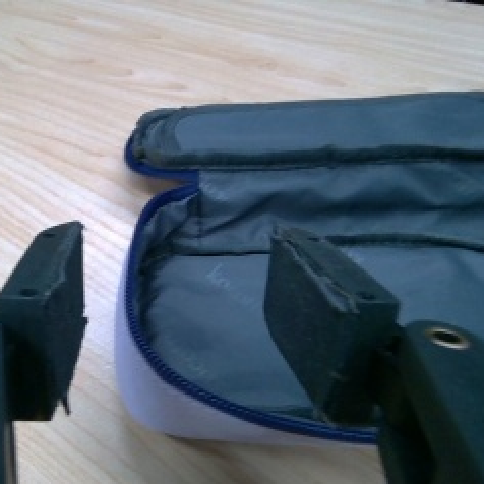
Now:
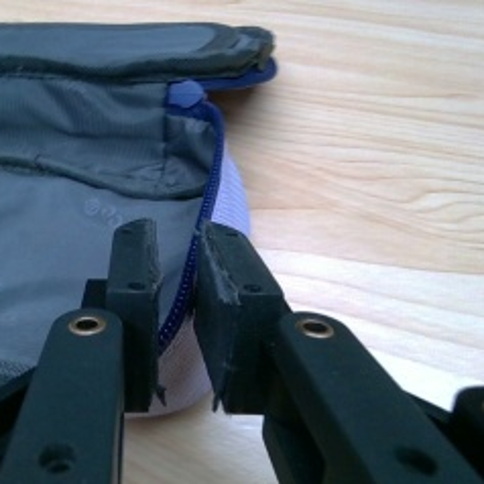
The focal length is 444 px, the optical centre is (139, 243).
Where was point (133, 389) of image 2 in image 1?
on the gripper
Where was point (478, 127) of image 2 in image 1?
out of view
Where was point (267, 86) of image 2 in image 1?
out of view
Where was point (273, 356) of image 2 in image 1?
on the gripper
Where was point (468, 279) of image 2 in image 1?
out of view
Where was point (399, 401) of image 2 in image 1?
on the gripper
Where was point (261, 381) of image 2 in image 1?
on the gripper
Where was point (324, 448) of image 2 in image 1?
on the gripper
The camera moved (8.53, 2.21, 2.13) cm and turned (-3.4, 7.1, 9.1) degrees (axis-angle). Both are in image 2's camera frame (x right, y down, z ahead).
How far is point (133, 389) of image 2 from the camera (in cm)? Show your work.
Same point in image 1: it moves with the camera, so can't triangulate
Depth by eye ≈ 8.0 cm
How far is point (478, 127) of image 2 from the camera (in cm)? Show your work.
Same point in image 1: out of view, so can't triangulate
Depth by eye ≈ 19.2 cm
